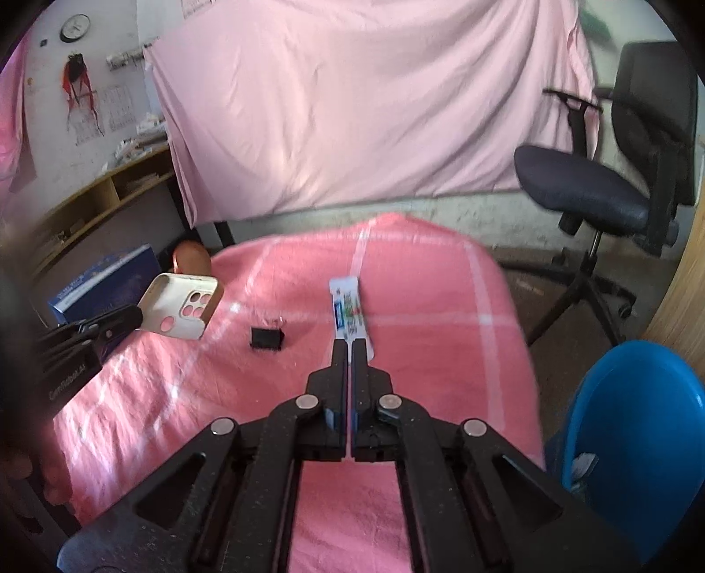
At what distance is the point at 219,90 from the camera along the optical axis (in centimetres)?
87.4

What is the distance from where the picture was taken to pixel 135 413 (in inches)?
5.50

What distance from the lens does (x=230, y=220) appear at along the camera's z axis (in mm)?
1278

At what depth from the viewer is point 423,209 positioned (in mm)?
1090

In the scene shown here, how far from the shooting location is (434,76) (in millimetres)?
715

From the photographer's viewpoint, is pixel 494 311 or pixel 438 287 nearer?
pixel 494 311

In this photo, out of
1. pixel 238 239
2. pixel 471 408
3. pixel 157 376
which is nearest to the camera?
pixel 471 408

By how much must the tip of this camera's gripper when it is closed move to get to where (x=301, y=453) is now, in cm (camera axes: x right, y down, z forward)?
(-1.4, 1.3, -6.4)

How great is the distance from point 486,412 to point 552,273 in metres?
0.841

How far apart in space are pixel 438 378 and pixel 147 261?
32.6cm

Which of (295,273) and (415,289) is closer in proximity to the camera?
(415,289)

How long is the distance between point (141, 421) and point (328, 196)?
108.2 centimetres

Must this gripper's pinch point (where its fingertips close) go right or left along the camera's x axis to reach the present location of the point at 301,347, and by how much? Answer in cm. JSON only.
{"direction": "left", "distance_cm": 3.4}

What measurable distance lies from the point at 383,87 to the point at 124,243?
143.9 cm

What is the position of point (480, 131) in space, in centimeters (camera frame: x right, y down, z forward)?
(47.4, -53.2, 77.5)

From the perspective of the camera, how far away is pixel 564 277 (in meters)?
0.649

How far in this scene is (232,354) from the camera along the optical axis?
0.604ft

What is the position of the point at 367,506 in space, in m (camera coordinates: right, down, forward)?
(0.009, 0.100, 0.088)

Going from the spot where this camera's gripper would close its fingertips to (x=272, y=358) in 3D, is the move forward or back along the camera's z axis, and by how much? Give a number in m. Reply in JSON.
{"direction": "forward", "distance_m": 0.048}

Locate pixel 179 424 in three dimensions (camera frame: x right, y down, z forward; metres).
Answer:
(-0.110, 0.094, 0.134)

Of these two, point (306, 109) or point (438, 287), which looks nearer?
point (438, 287)

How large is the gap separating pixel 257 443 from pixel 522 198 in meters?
1.192

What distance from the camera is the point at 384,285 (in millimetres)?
213

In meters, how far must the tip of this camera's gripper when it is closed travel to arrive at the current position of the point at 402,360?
0.043

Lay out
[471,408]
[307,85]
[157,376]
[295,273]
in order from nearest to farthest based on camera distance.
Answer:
[471,408] < [157,376] < [295,273] < [307,85]

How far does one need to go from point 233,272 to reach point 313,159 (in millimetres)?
896

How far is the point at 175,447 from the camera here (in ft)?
0.390
